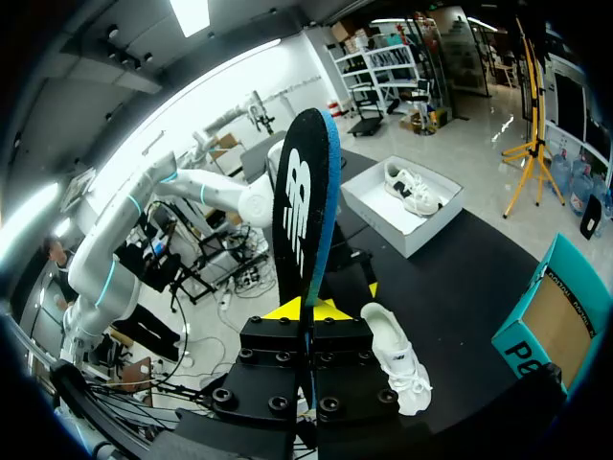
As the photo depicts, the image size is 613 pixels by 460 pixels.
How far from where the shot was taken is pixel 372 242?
0.656m

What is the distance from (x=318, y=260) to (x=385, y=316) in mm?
398

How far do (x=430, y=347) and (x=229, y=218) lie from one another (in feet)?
8.129

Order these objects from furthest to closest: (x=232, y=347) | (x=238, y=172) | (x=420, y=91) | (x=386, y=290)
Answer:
(x=238, y=172)
(x=420, y=91)
(x=232, y=347)
(x=386, y=290)

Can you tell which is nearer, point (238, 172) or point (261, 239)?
point (261, 239)

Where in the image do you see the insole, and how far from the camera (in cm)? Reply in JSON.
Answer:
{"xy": [302, 212], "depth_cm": 11.1}

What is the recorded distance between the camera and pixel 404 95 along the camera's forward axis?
10.748ft

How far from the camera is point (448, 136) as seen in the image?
2.209 meters

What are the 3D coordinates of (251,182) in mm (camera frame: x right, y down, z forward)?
(-457, -351, 1569)

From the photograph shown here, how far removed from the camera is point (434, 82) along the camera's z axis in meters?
2.099

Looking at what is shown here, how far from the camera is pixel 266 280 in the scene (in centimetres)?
180.2

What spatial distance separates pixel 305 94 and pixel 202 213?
11.724 feet

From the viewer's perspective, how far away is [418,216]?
63.5 centimetres

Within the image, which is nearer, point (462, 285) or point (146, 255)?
point (462, 285)

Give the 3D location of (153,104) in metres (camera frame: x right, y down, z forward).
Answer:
(-3.289, -2.581, 2.785)

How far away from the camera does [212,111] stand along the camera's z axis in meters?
3.620

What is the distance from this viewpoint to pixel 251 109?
1.315 m

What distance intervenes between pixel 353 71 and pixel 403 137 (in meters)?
2.344
